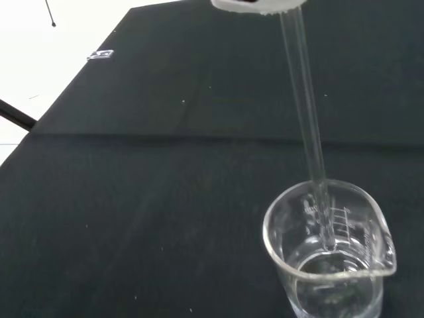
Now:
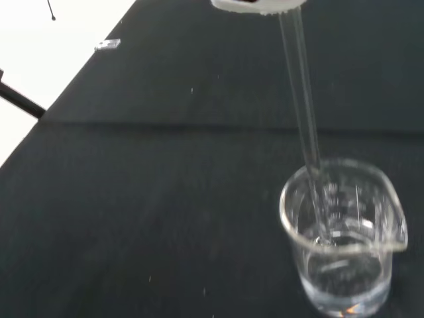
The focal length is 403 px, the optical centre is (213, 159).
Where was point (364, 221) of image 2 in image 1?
[354, 240]
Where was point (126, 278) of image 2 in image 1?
[112, 297]
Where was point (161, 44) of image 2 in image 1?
[153, 54]
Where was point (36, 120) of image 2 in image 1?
[27, 131]
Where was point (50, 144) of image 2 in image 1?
[40, 156]
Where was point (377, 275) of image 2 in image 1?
[366, 298]
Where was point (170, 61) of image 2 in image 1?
[162, 71]
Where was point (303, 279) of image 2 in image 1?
[291, 302]
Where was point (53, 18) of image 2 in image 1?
[54, 25]
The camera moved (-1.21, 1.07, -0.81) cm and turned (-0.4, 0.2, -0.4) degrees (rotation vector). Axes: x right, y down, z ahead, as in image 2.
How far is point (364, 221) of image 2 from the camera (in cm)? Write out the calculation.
Same point in image 1: (354, 240)
Lens distortion: small
Corrected for the turn = (354, 240) rotated by (0.4, -0.2, 0.4) degrees = (352, 238)
Parallax in y = 238 − 221 = 17 px
Pixels from centre = 238 − 159 = 79 px
Depth = (focal length × move down − pixels from centre × move ahead) / parallax = (403 × 1.07 − 79 × (-0.81)) / 17 = (431.21 − (-63.99)) / 17 = 495.2 / 17 = 29.1 cm
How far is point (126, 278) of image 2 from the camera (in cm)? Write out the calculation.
Same point in image 1: (112, 297)
Lens distortion: small
Corrected for the turn = (112, 297) rotated by (0.4, -0.2, 0.4) degrees = (110, 293)
Parallax in x = 110 − 126 = -16 px
Pixels from centre = 110 − 213 = -103 px
Depth = (focal length × move right − pixels from centre × move ahead) / parallax = (403 × (-1.21) − (-103) × (-0.81)) / (-16) = (-487.63 − 83.43) / (-16) = -571.06 / (-16) = 35.7 cm
